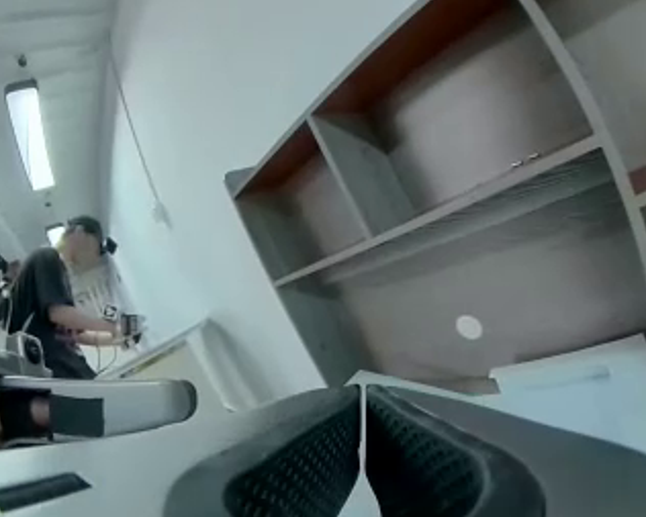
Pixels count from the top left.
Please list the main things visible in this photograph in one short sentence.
The photograph shows a gripper with dark textured fingertips, an empty-looking shelving unit, a white wall, a ceiling light and a person in a dark shirt.

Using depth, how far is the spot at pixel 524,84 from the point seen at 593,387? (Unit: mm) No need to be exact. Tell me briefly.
~437 mm

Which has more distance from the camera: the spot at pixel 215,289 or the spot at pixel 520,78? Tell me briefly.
The spot at pixel 215,289.

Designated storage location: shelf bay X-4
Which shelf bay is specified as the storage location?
Shelf bay X-4

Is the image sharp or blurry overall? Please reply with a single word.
Blurry

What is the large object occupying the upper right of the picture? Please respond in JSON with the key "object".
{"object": "shelving unit"}

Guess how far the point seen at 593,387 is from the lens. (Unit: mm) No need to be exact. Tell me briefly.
Looks like 324 mm.

